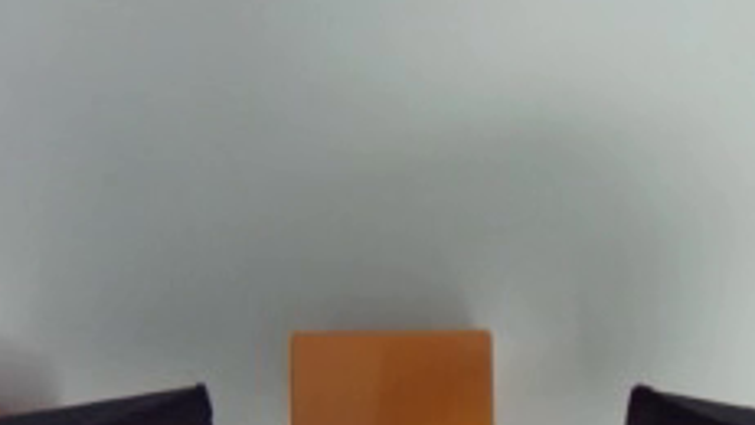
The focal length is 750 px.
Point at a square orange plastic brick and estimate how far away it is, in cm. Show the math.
Location: (387, 384)
Edge pixels: (292, 405), (491, 405)
Span in pixels = 491 - 292 = 199 px
Physical span ≈ 3.1 cm
Depth = focal length · physical span / span in pixels = 750 · 3.1 / 199 = 11.7 cm
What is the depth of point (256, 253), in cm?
15.1
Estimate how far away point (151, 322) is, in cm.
14.8
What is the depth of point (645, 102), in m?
0.158
